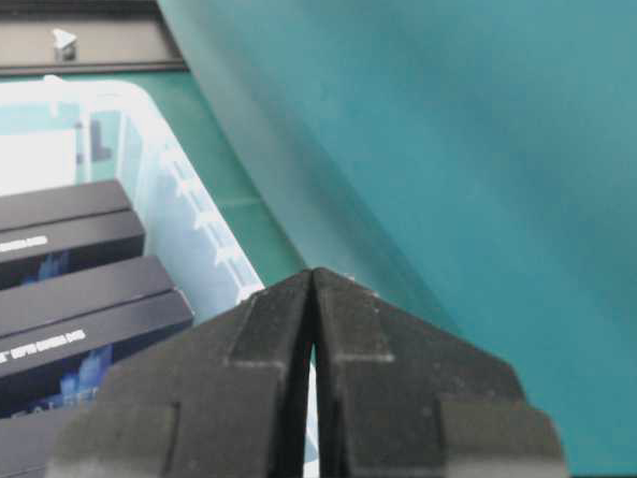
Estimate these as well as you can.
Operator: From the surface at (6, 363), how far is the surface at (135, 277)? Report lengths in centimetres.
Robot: Looks like 8.5 centimetres.
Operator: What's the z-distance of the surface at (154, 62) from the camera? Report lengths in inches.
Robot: 29.1 inches, roughly.
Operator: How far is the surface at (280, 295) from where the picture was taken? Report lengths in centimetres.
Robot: Around 12.2 centimetres.
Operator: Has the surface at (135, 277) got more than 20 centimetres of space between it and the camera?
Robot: yes
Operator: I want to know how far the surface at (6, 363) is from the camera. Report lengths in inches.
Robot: About 13.3 inches from the camera.
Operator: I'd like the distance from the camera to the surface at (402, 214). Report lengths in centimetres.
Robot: 50.5 centimetres from the camera.
